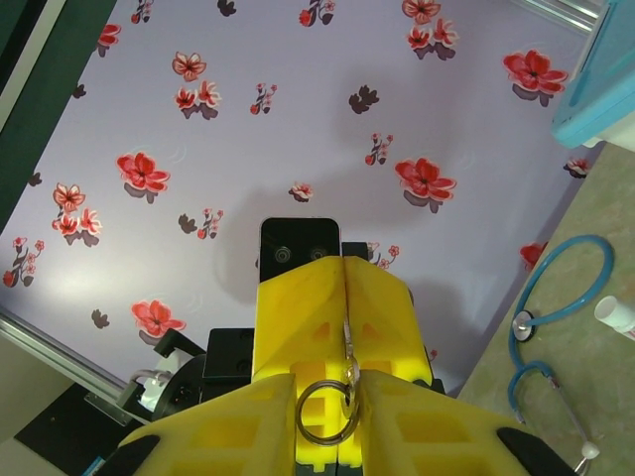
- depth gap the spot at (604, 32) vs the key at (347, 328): 233 mm
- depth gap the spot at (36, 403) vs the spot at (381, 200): 152 mm
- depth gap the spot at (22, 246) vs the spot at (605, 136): 515 mm
